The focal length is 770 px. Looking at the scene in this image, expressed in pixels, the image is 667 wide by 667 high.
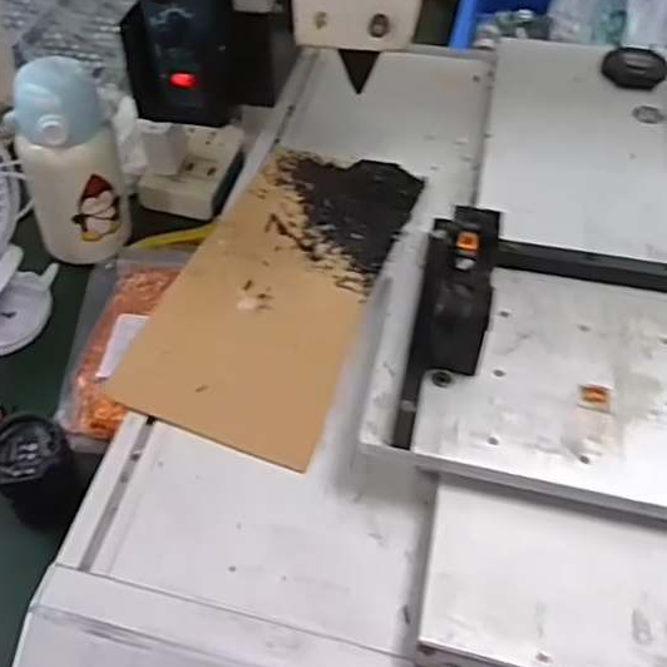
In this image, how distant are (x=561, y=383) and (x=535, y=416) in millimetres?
25

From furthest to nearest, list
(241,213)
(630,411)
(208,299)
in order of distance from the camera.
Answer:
(241,213)
(208,299)
(630,411)

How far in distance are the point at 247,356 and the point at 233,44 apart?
26.8 centimetres

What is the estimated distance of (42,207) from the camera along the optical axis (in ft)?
2.096

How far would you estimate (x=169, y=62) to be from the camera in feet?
1.865

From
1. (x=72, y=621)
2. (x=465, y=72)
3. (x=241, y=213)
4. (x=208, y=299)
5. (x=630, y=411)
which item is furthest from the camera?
(x=465, y=72)

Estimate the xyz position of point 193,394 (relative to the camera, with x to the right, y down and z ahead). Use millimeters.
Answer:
(-77, 33, 419)

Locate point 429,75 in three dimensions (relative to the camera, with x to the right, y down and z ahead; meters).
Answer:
(0.081, -0.222, 0.650)

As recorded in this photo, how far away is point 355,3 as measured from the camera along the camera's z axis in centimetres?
34.3

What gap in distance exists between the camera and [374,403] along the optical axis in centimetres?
37.1

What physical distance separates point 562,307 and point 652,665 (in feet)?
0.563

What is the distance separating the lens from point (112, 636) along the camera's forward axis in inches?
13.25

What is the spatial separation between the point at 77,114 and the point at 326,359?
1.005 ft

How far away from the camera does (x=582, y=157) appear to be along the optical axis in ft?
1.731

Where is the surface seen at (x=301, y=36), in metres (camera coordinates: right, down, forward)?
(-0.016, -0.144, 0.360)

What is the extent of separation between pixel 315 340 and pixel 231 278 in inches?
2.70

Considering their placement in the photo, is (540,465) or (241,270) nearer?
(540,465)

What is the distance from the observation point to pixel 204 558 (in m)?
0.361

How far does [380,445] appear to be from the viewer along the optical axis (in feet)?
1.184

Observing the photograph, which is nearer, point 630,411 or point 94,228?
point 630,411

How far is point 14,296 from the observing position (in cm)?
64.5

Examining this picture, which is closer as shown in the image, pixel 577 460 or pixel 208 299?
pixel 577 460

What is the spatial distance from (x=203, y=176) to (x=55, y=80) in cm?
19.6
